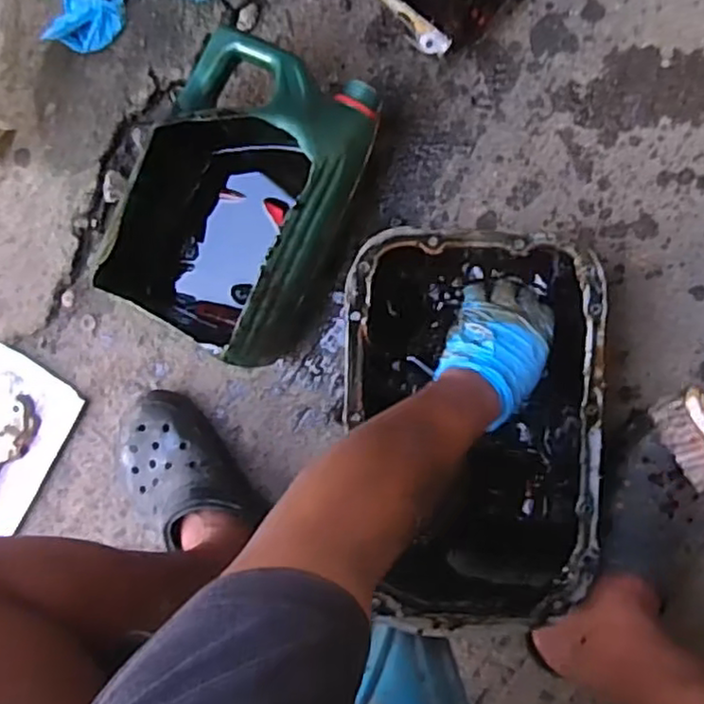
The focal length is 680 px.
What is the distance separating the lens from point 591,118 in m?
0.647

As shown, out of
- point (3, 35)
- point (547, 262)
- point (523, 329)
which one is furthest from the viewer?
point (3, 35)

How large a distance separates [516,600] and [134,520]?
0.413 m

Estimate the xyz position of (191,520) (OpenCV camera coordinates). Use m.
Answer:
(-0.153, 0.161, 0.646)

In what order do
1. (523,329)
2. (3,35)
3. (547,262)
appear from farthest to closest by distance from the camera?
(3,35) → (547,262) → (523,329)

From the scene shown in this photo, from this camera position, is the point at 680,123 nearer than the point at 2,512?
Yes

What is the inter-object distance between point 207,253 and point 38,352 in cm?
30.4

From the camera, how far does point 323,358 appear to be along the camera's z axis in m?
0.701

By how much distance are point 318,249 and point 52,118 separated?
342mm

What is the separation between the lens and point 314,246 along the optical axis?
601 mm

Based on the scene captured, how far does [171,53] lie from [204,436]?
0.397m

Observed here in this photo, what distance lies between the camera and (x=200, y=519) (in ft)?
2.121

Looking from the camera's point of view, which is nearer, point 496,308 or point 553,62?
point 496,308

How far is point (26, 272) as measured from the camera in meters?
0.738

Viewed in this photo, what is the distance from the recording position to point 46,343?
0.750 metres

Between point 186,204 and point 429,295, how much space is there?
0.266m

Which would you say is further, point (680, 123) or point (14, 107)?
point (14, 107)

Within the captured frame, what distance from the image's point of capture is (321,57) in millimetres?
690

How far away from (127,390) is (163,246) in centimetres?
16.4

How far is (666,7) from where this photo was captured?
2.069ft

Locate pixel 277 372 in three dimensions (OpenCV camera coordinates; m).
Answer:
(-0.078, 0.021, 0.709)

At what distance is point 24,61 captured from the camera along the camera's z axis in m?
0.718

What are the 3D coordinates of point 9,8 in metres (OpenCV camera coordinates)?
(-0.361, -0.363, 0.714)
